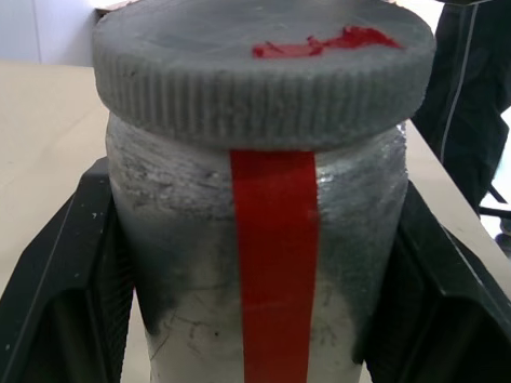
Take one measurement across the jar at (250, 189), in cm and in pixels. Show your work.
Real size ≈ 4.5 cm
Opposite edges: (112, 189), (405, 189)
Size in the image = 405 - 112 = 293 px
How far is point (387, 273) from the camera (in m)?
0.067
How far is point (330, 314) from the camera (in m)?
0.063
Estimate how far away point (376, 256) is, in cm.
6.3
